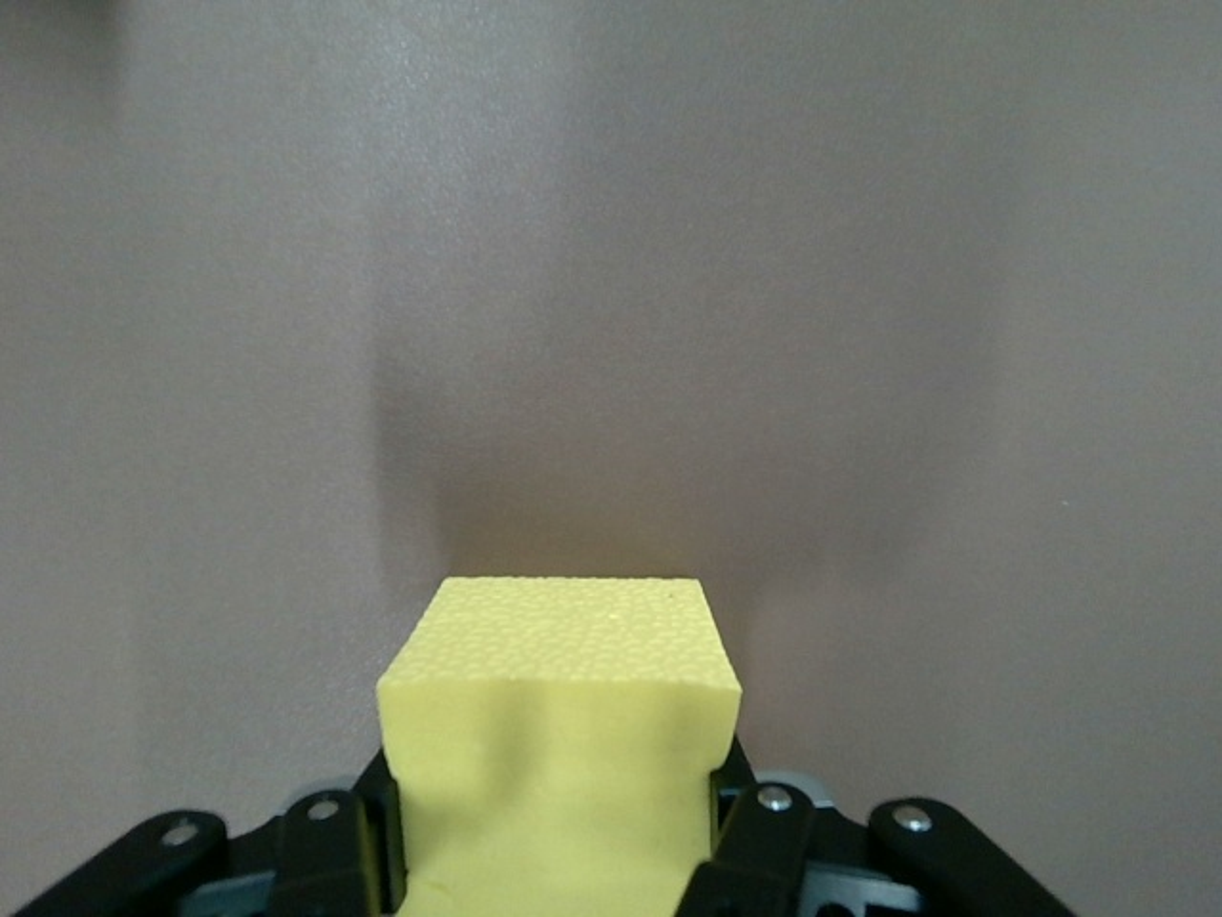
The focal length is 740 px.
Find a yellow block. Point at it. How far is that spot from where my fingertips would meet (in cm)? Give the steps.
Where the fingertips would meet: pixel (566, 730), depth ≈ 16.4 cm
Yellow block: pixel (558, 711), depth ≈ 11.5 cm
Ahead = object depth − fingertip depth = 11.5 − 16.4 = -4.9 cm
Right of the fingertips ≈ 0.2 cm
Down from the fingertips ≈ -2.1 cm
Distance = √(ahead² + right² + down²) = √((-4.9)² + 0.2² + (-2.1)²) = 5.3 cm
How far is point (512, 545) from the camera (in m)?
0.176
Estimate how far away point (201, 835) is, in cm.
10.5
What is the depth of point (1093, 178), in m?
0.170
